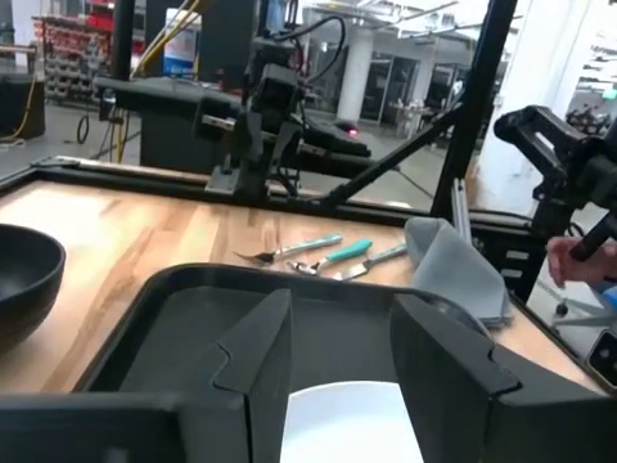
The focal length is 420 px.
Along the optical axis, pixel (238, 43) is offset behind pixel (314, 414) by 110 cm.
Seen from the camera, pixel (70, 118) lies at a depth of 424 cm.
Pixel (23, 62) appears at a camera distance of 367 cm.
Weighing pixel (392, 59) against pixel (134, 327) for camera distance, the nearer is pixel (134, 327).
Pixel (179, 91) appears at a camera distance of 108 cm.
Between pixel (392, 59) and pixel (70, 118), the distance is 340 cm.
